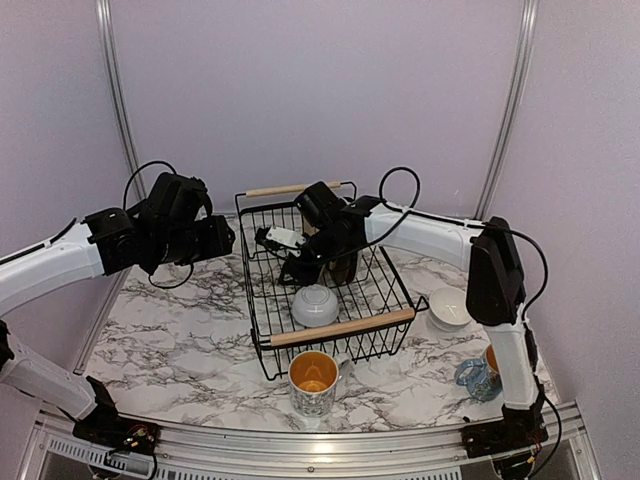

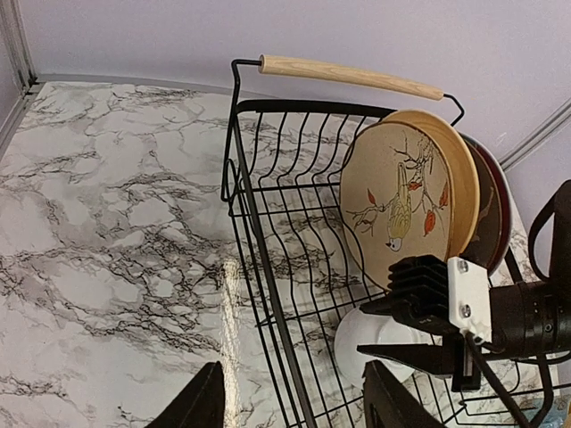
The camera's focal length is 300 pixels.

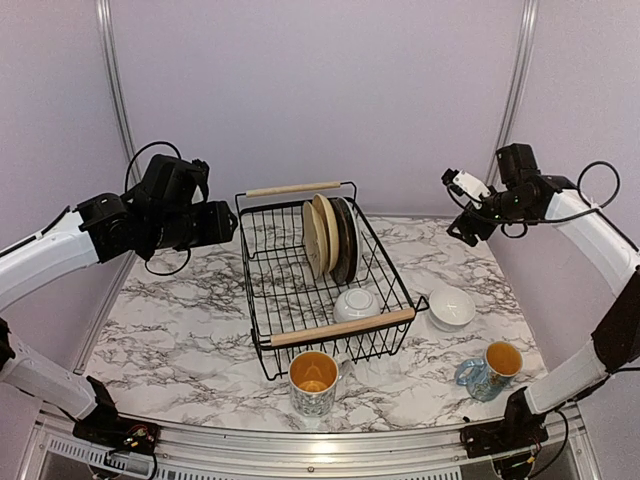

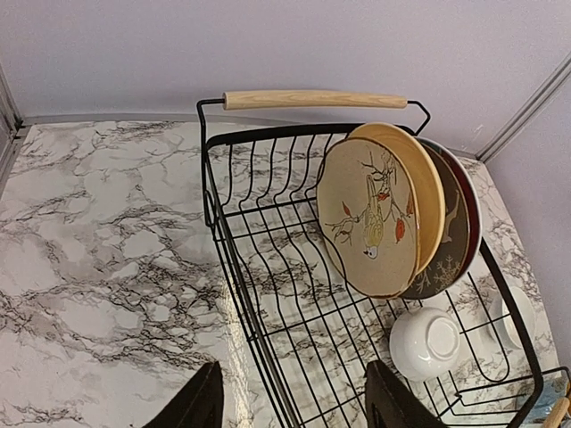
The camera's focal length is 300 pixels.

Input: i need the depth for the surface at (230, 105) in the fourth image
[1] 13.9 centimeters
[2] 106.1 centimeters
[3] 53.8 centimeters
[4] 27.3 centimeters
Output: 4
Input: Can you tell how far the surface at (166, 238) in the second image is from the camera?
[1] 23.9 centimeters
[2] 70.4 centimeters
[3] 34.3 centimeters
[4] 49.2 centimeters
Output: 3
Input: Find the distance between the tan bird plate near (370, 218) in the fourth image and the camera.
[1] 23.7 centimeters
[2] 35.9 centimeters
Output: 2
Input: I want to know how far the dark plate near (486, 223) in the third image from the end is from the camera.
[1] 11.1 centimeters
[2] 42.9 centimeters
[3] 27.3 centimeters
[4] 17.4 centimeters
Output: 3
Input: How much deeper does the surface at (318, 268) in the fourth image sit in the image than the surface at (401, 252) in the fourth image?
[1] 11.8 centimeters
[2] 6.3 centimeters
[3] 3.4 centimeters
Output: 1
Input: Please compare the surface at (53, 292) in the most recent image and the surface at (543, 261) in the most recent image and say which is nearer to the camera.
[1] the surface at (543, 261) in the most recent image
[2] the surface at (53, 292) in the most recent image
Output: 2
